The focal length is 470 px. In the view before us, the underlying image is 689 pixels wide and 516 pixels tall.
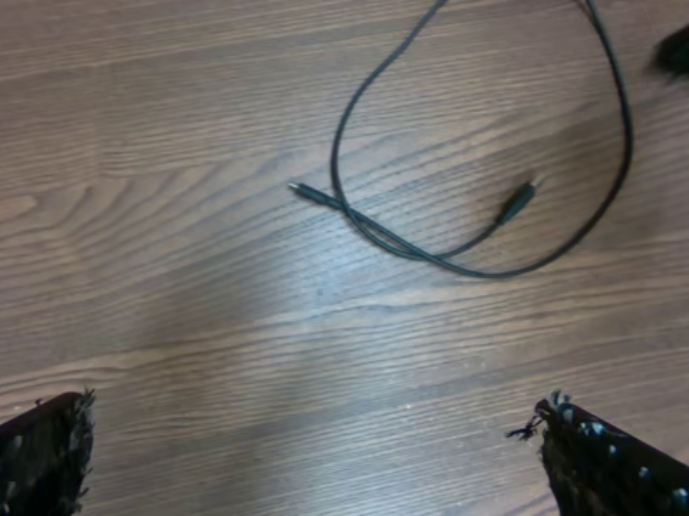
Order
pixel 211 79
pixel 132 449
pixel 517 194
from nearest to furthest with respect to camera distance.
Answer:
pixel 132 449 < pixel 211 79 < pixel 517 194

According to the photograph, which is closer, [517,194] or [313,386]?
[313,386]

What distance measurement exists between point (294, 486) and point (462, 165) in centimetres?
27.1

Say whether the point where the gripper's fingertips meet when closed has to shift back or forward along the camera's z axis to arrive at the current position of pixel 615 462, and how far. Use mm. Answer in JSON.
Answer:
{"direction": "back", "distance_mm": 19}

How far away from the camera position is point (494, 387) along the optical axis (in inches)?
14.01

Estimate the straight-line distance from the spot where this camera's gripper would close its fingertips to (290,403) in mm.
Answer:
252

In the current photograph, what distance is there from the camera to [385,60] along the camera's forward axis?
0.370 meters

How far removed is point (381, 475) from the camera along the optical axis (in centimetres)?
33.8

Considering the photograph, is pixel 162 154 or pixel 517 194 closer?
pixel 162 154

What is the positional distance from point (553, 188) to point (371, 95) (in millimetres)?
163

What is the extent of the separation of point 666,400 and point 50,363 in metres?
0.464

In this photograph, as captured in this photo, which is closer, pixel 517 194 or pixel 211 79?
pixel 211 79

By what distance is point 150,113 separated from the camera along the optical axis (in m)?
0.341

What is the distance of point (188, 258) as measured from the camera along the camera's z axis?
334mm

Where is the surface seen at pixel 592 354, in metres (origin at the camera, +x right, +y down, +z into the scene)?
(0.193, 0.076, 0.369)

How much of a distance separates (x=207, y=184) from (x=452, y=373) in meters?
0.231

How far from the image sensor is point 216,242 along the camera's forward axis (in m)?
0.338

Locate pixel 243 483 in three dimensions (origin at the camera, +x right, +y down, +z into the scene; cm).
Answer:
(-7.2, 15.9, 32.4)

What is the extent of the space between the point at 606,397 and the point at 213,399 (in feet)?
0.982

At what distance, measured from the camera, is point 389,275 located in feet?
1.159

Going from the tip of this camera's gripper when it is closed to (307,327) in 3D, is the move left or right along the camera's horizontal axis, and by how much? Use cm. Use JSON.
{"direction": "left", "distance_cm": 2.2}

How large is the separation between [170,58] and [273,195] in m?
0.132

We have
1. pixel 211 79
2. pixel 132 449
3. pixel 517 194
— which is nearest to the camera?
pixel 132 449

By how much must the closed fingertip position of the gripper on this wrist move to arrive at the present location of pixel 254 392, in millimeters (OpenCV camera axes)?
(-60, 62, 236)

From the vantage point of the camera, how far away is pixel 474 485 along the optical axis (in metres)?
0.347

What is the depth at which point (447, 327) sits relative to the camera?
35.5 centimetres

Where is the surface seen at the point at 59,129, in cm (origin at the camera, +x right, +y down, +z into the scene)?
(-20.9, -9.4, 33.1)
